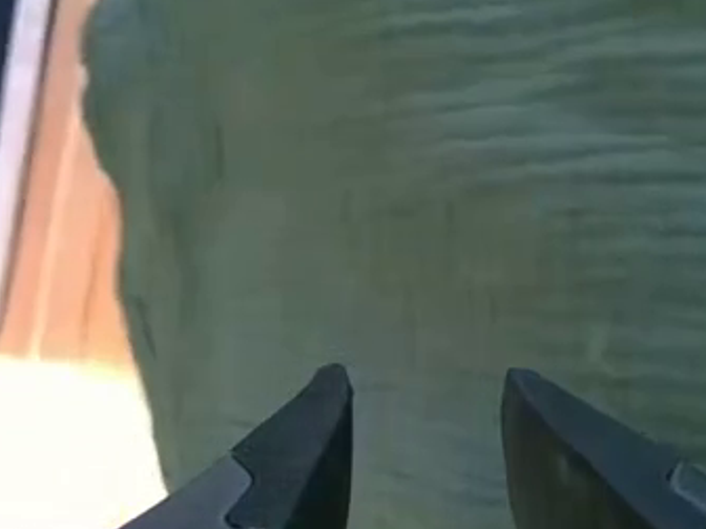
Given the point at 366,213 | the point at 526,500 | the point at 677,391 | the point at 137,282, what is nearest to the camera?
the point at 526,500

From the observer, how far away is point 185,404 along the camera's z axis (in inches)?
9.04

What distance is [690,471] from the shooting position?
70 mm

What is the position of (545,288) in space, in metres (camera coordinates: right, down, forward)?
(0.045, 0.006, 0.159)

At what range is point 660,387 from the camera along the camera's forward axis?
0.141m

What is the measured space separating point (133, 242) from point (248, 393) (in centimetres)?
8.9

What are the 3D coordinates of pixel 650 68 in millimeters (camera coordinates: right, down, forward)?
(66, -44, 153)

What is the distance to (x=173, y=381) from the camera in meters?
0.236

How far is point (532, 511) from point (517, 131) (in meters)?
0.104

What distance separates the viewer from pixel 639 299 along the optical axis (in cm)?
14.6

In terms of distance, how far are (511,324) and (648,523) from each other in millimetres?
105

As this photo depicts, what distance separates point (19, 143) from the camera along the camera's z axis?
1.118 feet

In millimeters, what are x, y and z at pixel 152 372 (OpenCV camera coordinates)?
(-73, 39, 246)

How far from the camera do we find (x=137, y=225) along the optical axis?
0.262 meters

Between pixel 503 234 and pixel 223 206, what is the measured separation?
10.4 centimetres

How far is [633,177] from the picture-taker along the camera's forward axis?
0.151 meters

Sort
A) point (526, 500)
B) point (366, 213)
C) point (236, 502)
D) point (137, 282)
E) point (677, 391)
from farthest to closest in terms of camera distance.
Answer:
1. point (137, 282)
2. point (366, 213)
3. point (677, 391)
4. point (526, 500)
5. point (236, 502)

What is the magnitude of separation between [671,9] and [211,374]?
16.6cm

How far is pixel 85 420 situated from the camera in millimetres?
276

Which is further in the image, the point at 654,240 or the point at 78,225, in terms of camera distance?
the point at 78,225

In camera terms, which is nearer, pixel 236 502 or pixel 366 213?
pixel 236 502

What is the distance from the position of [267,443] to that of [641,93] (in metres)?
0.122

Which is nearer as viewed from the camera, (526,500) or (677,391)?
(526,500)
